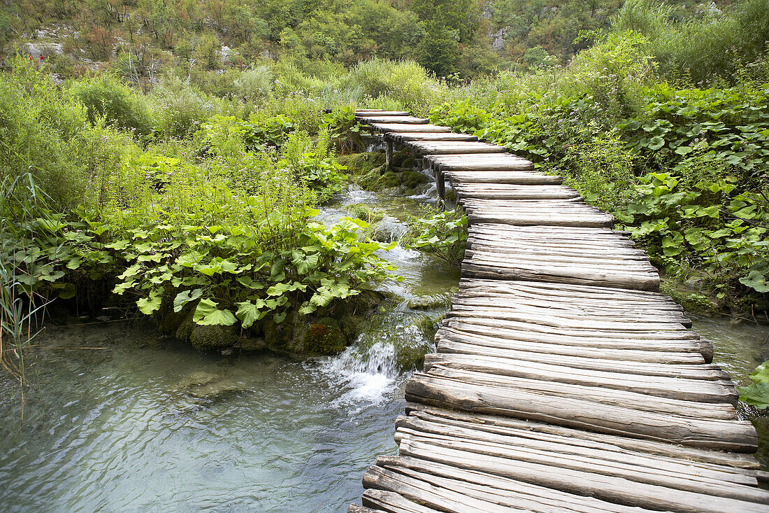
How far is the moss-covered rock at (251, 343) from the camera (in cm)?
410.5
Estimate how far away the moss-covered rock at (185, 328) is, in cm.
425.0
